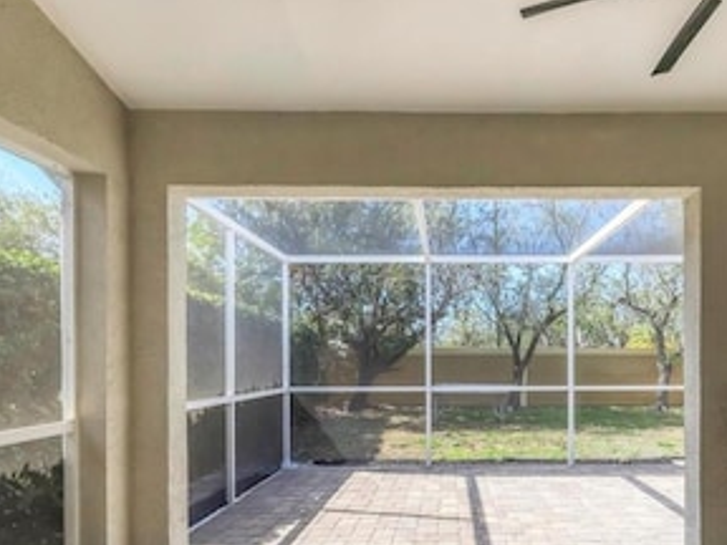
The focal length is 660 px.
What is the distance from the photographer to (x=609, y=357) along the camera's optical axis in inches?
332

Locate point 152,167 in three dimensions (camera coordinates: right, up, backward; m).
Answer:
(-1.12, 0.54, -3.98)

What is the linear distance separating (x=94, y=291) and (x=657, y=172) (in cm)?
308

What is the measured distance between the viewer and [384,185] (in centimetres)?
381

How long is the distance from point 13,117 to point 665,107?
3080mm

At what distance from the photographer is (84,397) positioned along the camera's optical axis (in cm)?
365

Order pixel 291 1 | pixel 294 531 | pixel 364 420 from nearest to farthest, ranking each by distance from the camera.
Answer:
pixel 291 1 → pixel 294 531 → pixel 364 420

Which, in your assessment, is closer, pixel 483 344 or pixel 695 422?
pixel 695 422

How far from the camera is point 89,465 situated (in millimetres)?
3601

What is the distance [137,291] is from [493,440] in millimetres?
5275

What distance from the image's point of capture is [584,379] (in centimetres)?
835

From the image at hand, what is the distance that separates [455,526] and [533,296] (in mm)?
4139

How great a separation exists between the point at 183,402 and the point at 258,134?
5.30ft

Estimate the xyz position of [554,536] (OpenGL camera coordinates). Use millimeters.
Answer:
(1385, -1913, -4445)

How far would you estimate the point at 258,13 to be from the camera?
3.06 meters

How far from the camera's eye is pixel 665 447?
7704 millimetres

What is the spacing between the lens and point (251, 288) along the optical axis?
702 cm

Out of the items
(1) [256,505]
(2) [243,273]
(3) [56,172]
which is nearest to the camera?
(3) [56,172]

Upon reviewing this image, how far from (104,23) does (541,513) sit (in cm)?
441

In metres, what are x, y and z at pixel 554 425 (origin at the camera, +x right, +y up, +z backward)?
(2.39, -1.91, -7.80)

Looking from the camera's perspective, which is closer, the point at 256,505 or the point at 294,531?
the point at 294,531

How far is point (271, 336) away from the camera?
7618mm
